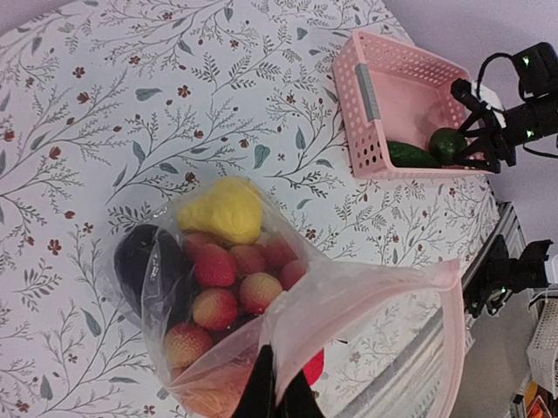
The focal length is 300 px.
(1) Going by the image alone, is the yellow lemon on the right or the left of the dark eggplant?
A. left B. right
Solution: B.
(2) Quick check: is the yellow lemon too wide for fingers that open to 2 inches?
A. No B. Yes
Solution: B.
